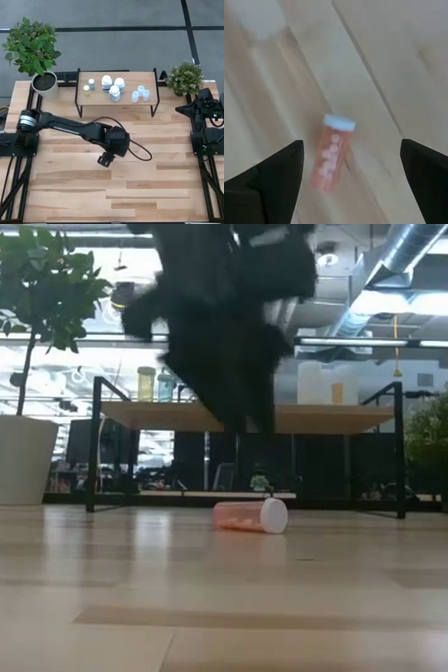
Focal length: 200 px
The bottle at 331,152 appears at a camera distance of 185 mm.
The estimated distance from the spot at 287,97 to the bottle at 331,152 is 66 mm.
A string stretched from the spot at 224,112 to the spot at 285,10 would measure 116 mm.
